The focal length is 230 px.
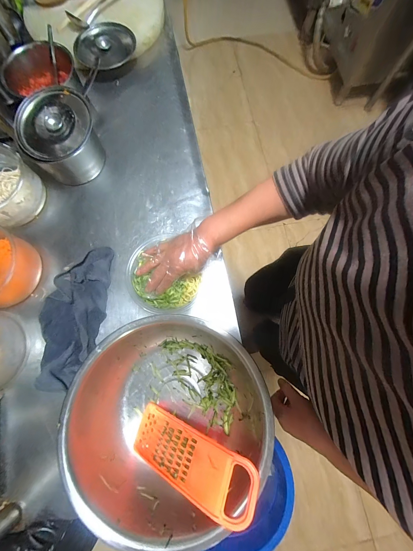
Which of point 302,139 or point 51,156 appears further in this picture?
point 302,139

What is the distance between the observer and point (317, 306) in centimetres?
25.7

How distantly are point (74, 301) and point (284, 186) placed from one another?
0.48 metres

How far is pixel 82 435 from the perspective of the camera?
1.280 feet

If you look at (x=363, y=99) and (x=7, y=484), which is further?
(x=363, y=99)

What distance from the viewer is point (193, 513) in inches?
14.35

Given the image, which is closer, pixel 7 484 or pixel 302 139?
pixel 7 484

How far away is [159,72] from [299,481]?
186.5 cm

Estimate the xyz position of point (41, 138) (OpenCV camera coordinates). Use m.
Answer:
(-0.377, -0.313, 0.516)

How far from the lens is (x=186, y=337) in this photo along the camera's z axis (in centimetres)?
48.6

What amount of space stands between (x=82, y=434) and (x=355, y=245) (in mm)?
500

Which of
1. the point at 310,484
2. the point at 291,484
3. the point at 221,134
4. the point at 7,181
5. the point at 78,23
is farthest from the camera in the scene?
the point at 221,134

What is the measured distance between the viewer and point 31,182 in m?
0.56

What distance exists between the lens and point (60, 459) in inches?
13.68

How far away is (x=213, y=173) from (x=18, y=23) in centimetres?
115.0

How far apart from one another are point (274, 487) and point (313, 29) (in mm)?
2973

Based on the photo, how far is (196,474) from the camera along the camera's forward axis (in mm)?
360

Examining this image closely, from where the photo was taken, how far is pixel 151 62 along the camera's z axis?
69.4cm

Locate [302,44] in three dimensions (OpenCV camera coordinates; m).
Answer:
(0.833, -1.994, 1.951)

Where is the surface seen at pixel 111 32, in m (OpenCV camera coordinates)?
(-0.278, -0.708, 0.658)

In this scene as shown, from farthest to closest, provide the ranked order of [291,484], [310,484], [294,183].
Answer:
[310,484]
[291,484]
[294,183]

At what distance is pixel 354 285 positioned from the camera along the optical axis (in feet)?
0.70

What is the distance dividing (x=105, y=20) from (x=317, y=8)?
1986mm
